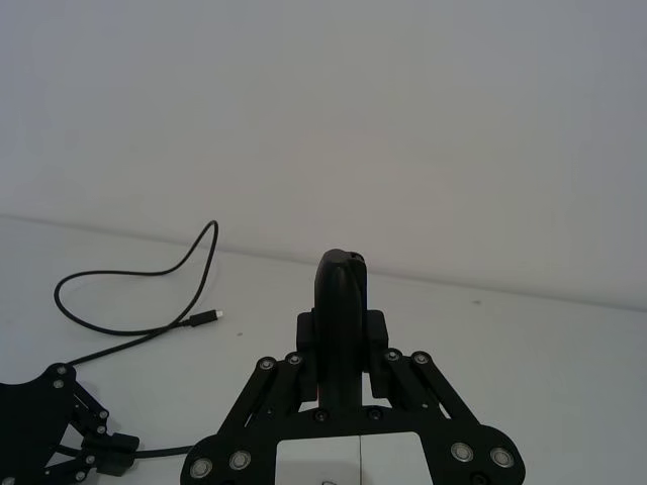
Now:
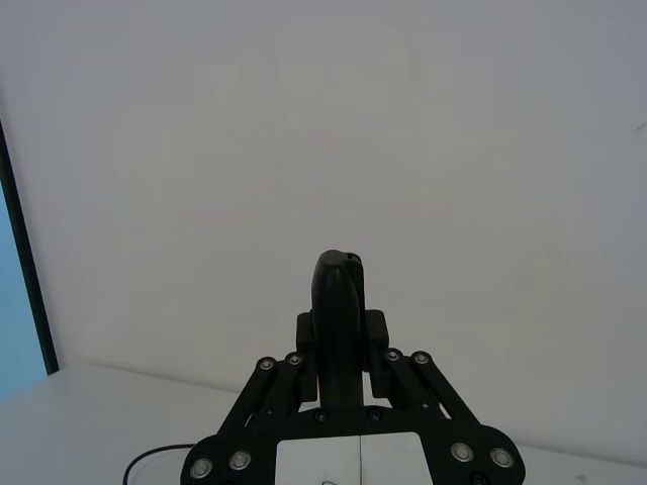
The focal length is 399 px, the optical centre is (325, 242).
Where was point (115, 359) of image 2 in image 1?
[35, 207]
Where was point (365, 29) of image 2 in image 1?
out of view
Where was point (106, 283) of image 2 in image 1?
[15, 118]
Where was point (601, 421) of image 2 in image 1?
[504, 262]
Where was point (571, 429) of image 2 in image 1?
[479, 270]
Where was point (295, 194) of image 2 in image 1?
[234, 15]
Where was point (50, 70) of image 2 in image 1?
out of view
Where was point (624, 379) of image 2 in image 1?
[529, 223]
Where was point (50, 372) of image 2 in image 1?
out of view
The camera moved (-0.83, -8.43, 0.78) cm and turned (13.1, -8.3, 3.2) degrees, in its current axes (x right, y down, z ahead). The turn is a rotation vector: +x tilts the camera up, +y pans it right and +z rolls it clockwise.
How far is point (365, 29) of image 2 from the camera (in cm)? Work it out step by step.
Same point in image 1: out of view, so can't triangulate
Depth ≈ 41.8 cm
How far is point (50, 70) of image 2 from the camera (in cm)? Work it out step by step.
Same point in image 1: out of view, so can't triangulate
Depth ≈ 55.8 cm
